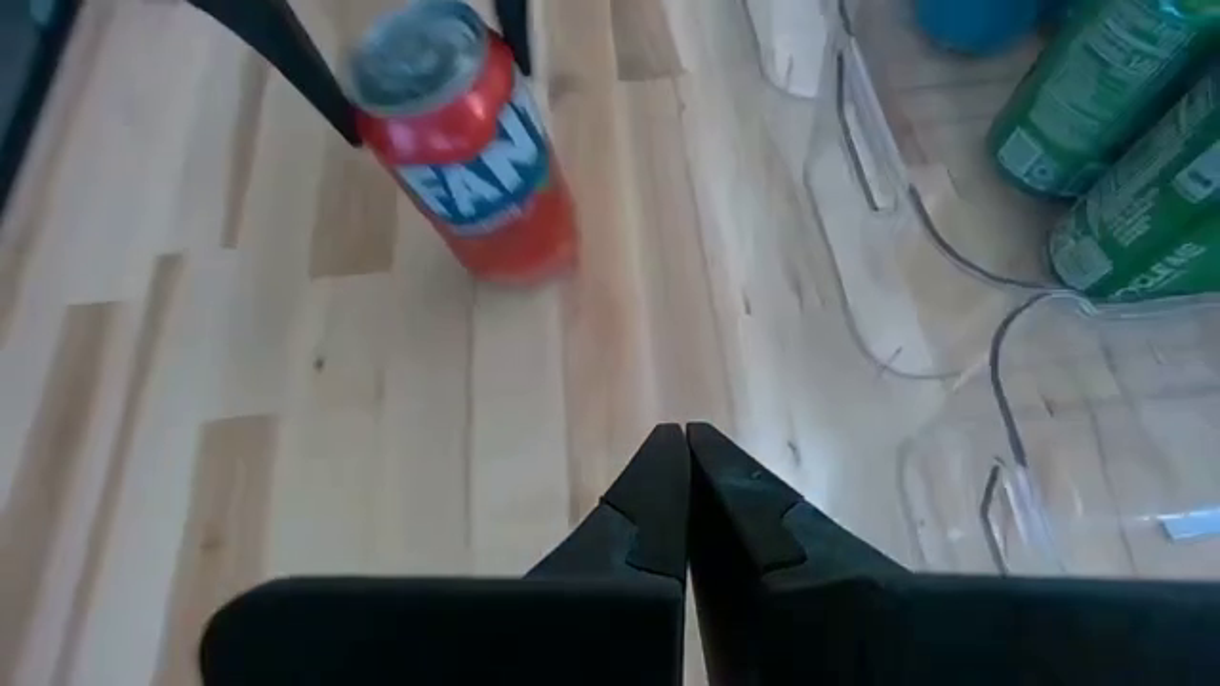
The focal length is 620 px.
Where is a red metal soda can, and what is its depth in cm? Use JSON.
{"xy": [450, 124], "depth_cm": 20.7}
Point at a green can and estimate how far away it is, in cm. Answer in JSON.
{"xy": [1108, 77], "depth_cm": 24.7}
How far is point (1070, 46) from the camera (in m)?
0.26
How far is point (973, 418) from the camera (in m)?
0.28
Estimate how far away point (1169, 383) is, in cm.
27.7
